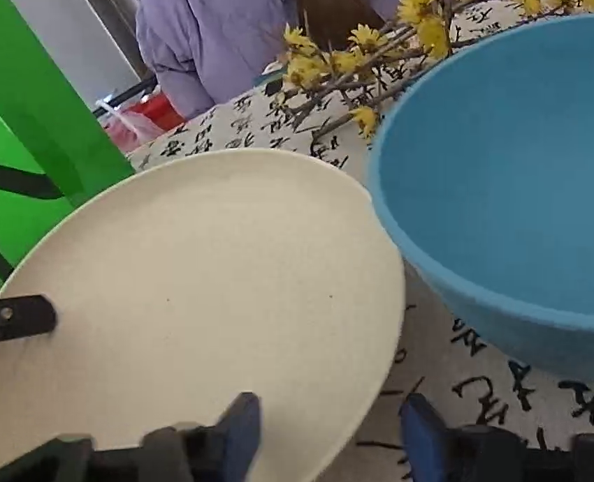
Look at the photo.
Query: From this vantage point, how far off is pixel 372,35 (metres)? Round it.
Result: 0.30 metres
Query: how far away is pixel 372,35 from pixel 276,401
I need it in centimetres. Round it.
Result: 23 centimetres
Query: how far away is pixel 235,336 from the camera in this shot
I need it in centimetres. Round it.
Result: 19 centimetres
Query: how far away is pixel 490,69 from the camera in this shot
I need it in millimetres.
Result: 176 millimetres
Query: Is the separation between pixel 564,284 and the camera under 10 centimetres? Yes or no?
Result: No
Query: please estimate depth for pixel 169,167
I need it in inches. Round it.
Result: 9 inches
